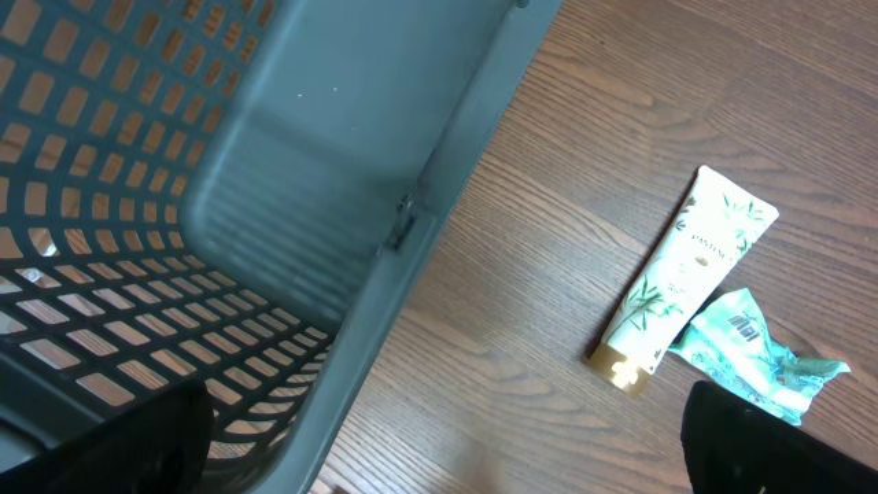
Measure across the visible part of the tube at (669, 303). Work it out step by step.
True span: about 21.1 cm
Edge pixels: (619, 386), (740, 188)
Span in the image = sqrt((740 - 619)^2 + (386 - 188)^2) = 232 px
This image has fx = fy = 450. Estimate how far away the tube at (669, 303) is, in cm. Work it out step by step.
Depth = focal length * true span / span in the image = 450 * 21.1 / 232 = 40.9 cm
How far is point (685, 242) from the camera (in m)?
0.388
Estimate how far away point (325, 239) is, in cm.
44.9
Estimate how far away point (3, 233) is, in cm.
28.9
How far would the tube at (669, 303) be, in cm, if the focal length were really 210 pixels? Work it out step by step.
Depth = focal length * true span / span in the image = 210 * 21.1 / 232 = 19.1 cm
